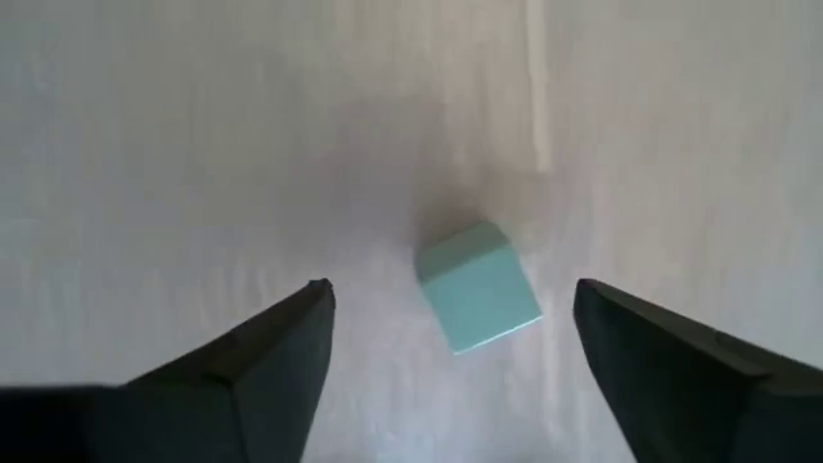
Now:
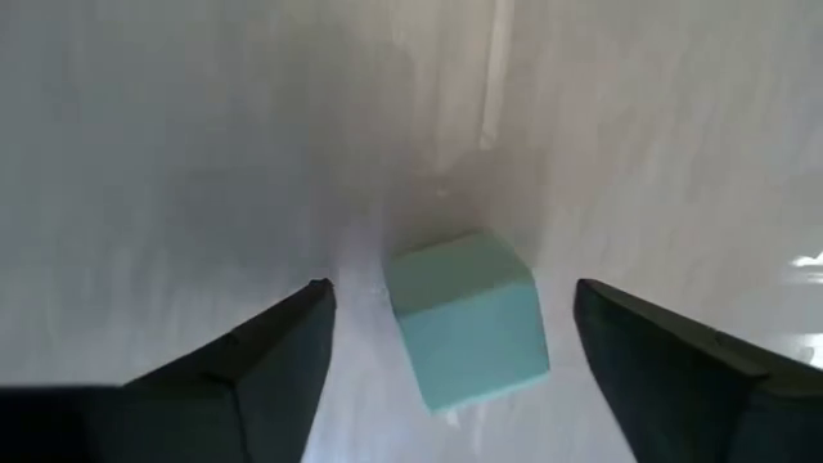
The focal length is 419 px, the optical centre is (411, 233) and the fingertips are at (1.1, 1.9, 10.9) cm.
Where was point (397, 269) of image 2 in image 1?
[422, 255]
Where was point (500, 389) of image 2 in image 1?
[506, 331]
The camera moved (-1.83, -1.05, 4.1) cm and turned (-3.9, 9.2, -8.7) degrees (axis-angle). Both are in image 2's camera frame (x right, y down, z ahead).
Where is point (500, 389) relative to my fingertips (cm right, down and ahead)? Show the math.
In image 1: (506, 331)
Lens distortion: small
Without the rotation = (506, 331) rotated by (3.9, -9.2, 8.7) degrees = (423, 307)
Parallax in y = 307 - 389 = -82 px
Pixels from centre = 307 - 233 = 74 px
Depth = (focal length · move down - pixels from centre · move ahead) / parallax = (419 · (-1.05) - 74 · 4.1) / (-82) = (-439.95 - 303.4) / (-82) = -743.35 / (-82) = 9.1 cm
Right of the camera = (x - centre x) · depth / focal length = (500 - 411) · 9.1 / 419 = 1.9 cm
Down from the camera = (y - centre y) · depth / focal length = (389 - 233) · 9.1 / 419 = 3.4 cm
Offset = (right, down, depth) - fingertips = (1.9, 3.4, 9.1) - (1.1, 1.9, 10.9) = (0.8, 1.5, -1.8) cm
Is that point where the fingertips would close? yes
